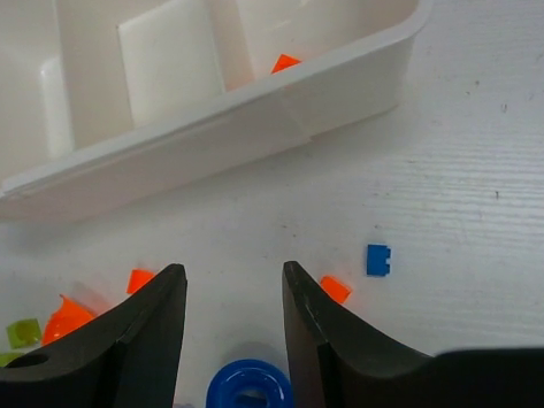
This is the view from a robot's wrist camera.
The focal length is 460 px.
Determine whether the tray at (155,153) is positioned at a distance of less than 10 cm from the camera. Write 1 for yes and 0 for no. 0
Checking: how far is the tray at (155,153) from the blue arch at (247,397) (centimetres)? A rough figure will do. about 14 cm
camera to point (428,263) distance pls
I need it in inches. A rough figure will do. about 9 in
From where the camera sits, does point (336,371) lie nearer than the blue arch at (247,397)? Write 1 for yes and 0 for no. 1
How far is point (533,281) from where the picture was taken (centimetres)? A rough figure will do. about 22 cm
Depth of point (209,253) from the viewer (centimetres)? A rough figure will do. about 27 cm
